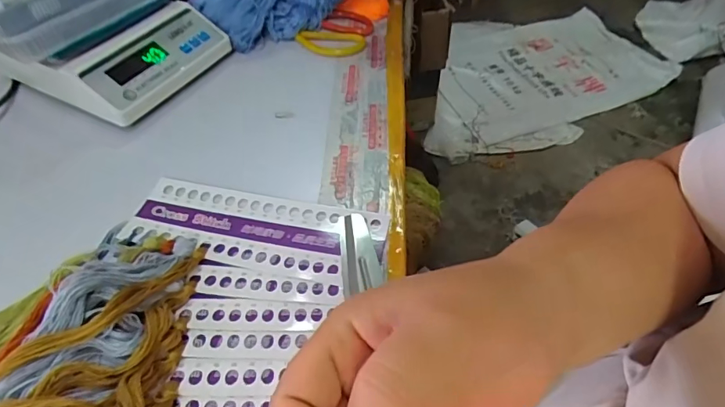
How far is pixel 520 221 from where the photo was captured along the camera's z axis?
118.3 cm

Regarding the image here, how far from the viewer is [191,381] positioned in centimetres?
34.9

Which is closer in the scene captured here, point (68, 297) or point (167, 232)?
point (68, 297)

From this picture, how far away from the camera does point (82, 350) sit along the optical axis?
33.3 centimetres

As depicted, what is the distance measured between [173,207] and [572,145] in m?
1.24

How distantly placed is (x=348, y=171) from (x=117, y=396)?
284 mm

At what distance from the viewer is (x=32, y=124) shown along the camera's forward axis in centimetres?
54.9

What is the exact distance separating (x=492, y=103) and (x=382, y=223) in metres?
1.16

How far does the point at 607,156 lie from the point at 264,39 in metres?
1.11

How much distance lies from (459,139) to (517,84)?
0.36 meters

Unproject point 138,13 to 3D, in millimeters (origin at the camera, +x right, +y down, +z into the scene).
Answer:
(-267, -227, 560)

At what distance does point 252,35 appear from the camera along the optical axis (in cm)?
63.3

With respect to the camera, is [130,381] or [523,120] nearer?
[130,381]

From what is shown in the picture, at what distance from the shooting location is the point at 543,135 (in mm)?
1403

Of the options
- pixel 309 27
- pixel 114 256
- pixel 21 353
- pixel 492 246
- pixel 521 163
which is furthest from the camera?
pixel 521 163

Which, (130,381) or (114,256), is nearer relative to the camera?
(130,381)

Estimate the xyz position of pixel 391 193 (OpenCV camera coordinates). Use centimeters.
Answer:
(2.9, -1.0, 46.7)

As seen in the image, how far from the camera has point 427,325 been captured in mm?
156

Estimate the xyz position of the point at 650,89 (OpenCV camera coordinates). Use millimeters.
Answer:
(933, -369, 1516)

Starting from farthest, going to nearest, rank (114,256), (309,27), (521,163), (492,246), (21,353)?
(521,163), (492,246), (309,27), (114,256), (21,353)

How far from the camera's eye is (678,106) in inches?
57.47

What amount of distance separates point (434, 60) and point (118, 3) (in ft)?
2.68

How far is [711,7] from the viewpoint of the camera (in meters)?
1.71
